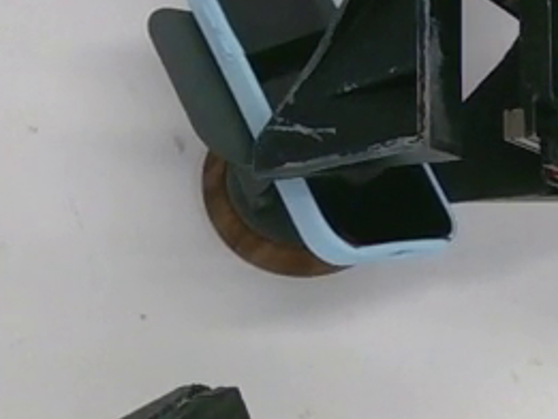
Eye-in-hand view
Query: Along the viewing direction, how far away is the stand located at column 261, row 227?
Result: 0.400 meters
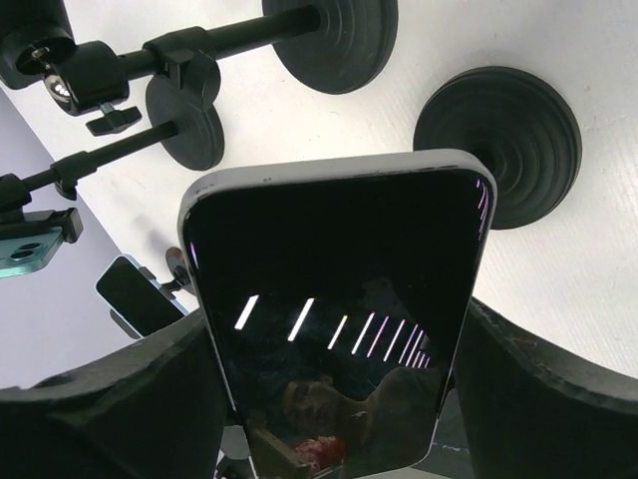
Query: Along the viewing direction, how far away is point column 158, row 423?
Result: 0.083 meters
